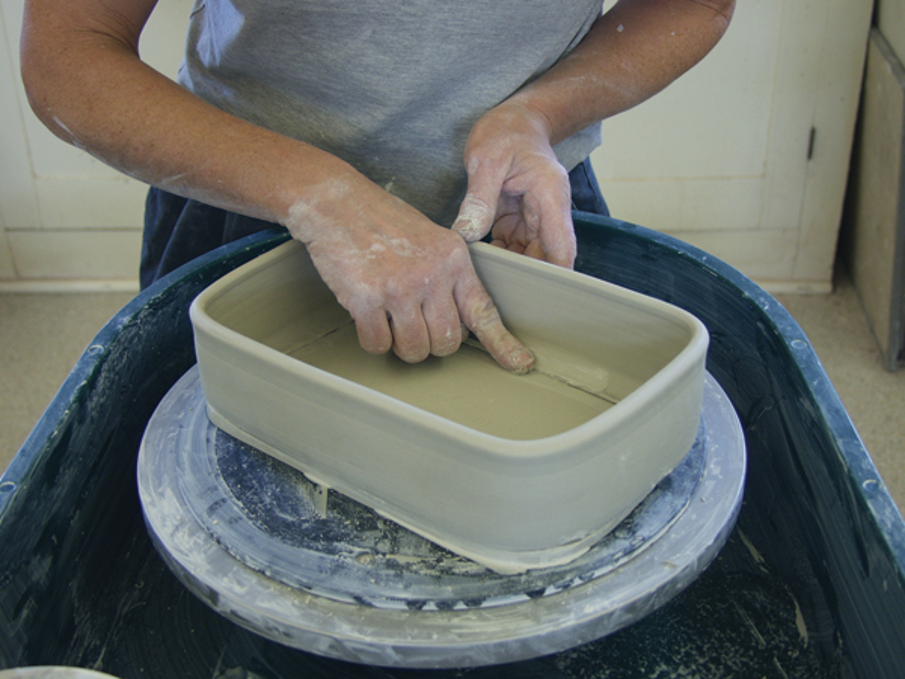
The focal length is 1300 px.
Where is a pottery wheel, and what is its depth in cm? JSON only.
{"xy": [401, 572], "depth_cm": 71.1}
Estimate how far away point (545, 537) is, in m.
0.691
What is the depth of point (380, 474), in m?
0.717
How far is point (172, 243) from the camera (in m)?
0.974
